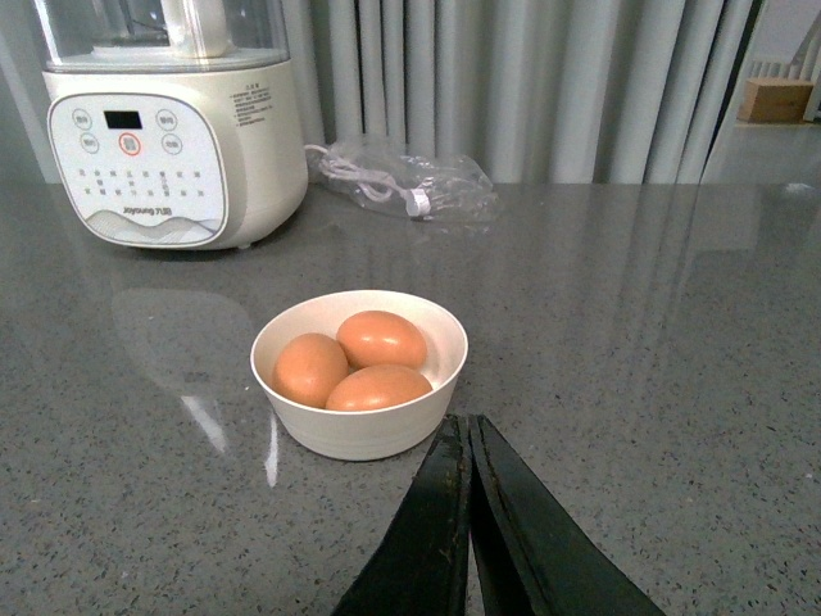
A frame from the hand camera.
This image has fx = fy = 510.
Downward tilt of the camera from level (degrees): 30
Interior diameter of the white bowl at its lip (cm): 10.9
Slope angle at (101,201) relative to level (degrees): 88
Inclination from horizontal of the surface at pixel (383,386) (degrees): 10
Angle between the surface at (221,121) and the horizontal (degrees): 81
